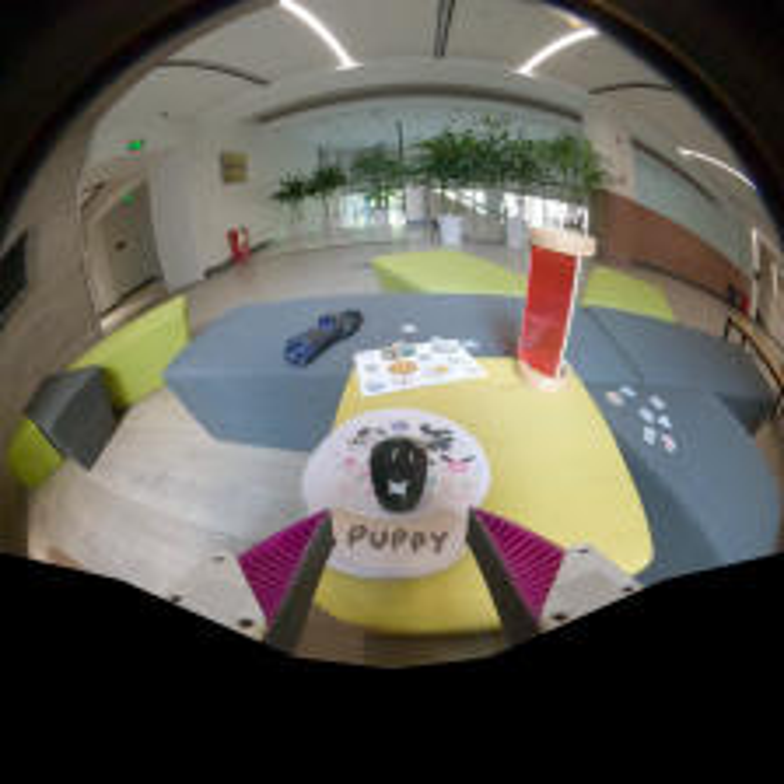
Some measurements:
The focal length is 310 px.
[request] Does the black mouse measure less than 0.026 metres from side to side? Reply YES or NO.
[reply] NO.
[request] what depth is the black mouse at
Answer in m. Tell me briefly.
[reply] 0.312 metres.
